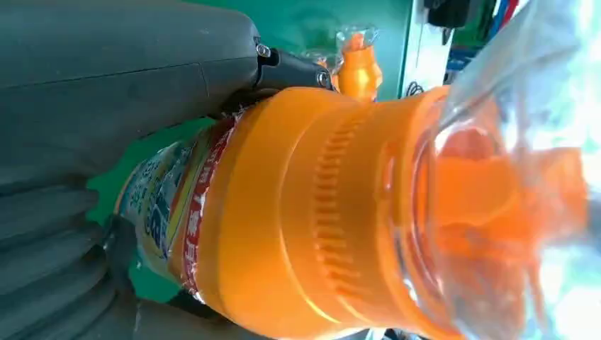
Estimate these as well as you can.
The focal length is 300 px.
**Estimate the distance between the camera and the point at (x=113, y=180).**
226 millimetres

**How much distance separates the camera from the point at (x=319, y=51)?**
420 millimetres

**Along the viewing direction, how far away is the point at (x=272, y=42)?**
341 millimetres

